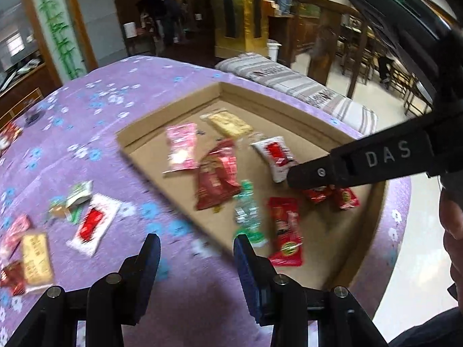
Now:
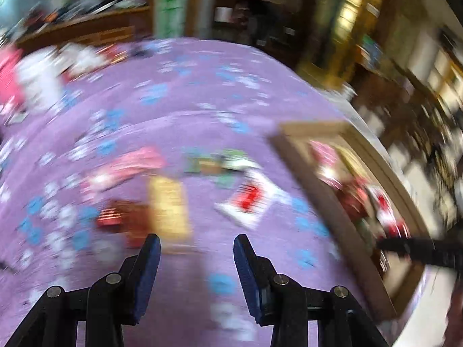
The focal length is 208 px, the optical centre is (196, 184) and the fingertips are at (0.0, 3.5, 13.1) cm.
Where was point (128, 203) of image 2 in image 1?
[12, 264]
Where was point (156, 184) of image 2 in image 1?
[26, 242]
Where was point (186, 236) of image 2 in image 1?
[47, 277]
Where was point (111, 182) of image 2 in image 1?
[8, 250]
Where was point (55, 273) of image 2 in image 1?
[0, 326]
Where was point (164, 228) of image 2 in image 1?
[33, 275]
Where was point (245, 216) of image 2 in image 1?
[87, 245]
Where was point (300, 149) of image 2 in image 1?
[153, 145]
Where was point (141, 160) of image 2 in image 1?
[18, 226]
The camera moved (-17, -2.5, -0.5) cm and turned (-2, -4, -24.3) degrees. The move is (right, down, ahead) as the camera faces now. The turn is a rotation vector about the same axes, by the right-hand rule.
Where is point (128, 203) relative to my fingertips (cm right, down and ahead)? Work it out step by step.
Same point in image 1: (12, 264)
Lens distortion: too large to triangulate
Depth ≈ 18.1 cm
Right of the camera ≈ -6.2 cm
Down from the camera ≈ 1.7 cm
From the fingertips = (right, down, depth) - fingertips = (-6.2, 1.7, 18.1) - (0.0, 3.5, 13.1) = (-6.2, -1.8, 5.0) cm
Would the fingertips close on that exact spot? no
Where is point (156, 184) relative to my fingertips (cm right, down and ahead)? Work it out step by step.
Same point in image 1: (26, 242)
Lens distortion: too large to triangulate
Depth ≈ 20.8 cm
Right of the camera = (x - centre x) · depth / focal length = (156 - 196) · 20.8 / 208 = -4.0 cm
Down from the camera = (y - centre y) · depth / focal length = (184 - 184) · 20.8 / 208 = 0.0 cm
From the fingertips = (right, down, depth) - fingertips = (-4.0, 0.0, 20.8) - (0.0, 3.5, 13.1) = (-4.0, -3.5, 7.7) cm
Would the fingertips close on that exact spot? no
